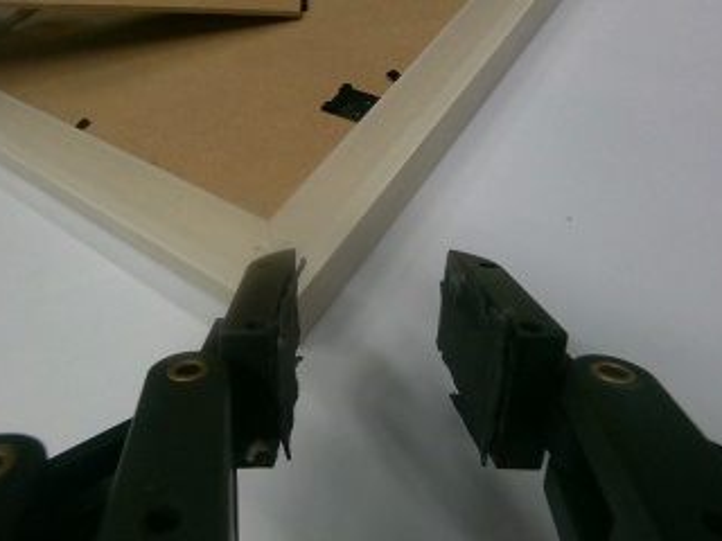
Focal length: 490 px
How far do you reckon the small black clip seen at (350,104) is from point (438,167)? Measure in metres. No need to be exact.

Around 0.04 metres, point to point.

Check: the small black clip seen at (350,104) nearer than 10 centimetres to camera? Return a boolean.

false

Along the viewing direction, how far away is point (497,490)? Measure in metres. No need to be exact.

Around 0.11 metres.

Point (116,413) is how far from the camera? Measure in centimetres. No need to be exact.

The depth is 13 centimetres.

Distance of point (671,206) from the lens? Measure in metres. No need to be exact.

0.15 metres.

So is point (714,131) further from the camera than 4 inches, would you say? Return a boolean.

true

